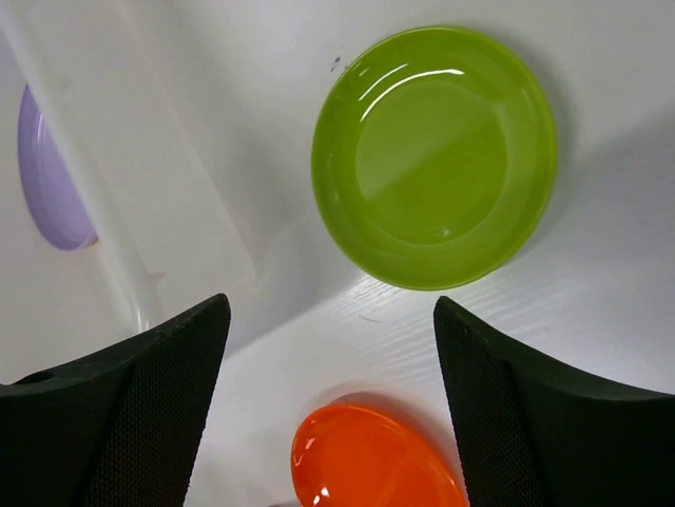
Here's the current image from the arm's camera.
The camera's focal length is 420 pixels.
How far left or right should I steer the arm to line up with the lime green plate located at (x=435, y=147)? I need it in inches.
2.3 in to the right, roughly.
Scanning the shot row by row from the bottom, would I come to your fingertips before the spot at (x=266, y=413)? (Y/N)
N.
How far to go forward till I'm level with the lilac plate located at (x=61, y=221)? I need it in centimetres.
24.0 cm forward.
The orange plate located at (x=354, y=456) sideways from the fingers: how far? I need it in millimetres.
Looks like 12 mm to the right.
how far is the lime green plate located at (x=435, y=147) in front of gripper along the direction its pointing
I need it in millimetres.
Approx. 125 mm.
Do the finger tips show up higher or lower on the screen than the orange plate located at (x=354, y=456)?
In the picture, the finger tips appear higher than the orange plate located at (x=354, y=456).
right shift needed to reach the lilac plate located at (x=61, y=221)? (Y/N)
N.
